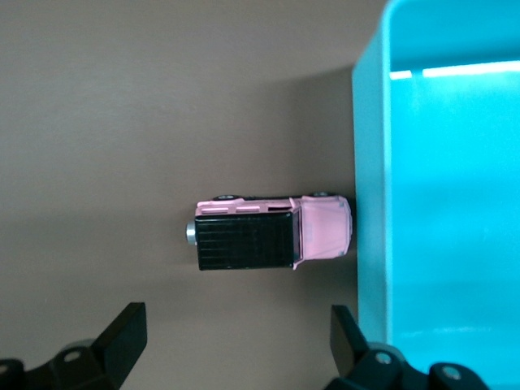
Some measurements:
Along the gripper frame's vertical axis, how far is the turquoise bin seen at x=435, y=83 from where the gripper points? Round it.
Up by 13 cm
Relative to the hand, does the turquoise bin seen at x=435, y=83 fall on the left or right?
Right
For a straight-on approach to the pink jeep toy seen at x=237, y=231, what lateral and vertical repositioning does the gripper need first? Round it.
Left by 1 cm; up by 3 cm
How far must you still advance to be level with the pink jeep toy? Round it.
Around 5 cm
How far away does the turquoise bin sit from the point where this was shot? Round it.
Around 22 cm
